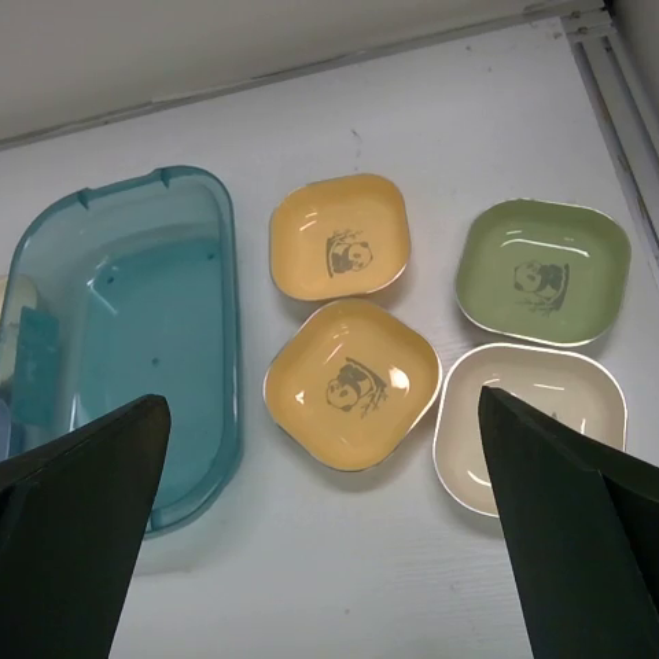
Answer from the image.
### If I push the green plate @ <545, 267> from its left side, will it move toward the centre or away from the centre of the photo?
Away from the centre.

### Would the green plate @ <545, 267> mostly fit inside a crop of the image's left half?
No.

